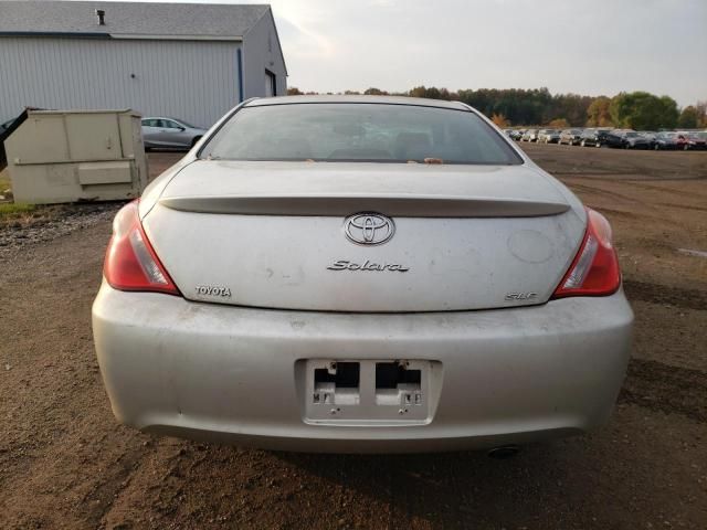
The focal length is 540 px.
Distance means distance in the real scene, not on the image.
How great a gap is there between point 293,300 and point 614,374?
99 centimetres

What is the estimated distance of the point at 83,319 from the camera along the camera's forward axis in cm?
356

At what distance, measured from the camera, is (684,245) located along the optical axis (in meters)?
6.11

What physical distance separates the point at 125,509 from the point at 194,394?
2.08ft

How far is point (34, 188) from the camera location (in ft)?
25.7

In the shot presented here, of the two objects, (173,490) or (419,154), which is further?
(419,154)

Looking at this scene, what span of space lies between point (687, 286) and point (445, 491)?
138 inches

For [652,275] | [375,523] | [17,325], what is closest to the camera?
[375,523]

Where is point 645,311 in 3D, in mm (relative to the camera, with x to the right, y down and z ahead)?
(2078, 334, 3842)

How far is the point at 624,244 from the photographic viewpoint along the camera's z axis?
603cm

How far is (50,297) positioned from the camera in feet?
13.1

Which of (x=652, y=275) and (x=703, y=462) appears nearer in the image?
(x=703, y=462)

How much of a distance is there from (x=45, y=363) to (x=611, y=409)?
2.77 meters

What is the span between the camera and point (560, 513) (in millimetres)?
1875

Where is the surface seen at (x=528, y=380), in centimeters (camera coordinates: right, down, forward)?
(49, 32, 152)

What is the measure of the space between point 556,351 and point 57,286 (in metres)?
4.01

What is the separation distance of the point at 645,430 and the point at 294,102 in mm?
2280

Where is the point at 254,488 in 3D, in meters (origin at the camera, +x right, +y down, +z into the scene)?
(-0.36, 0.82, 1.98)

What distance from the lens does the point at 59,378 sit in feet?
9.11

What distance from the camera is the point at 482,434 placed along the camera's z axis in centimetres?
156

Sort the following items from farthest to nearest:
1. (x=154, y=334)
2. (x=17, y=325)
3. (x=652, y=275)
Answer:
1. (x=652, y=275)
2. (x=17, y=325)
3. (x=154, y=334)

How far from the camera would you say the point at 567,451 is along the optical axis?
2270 mm
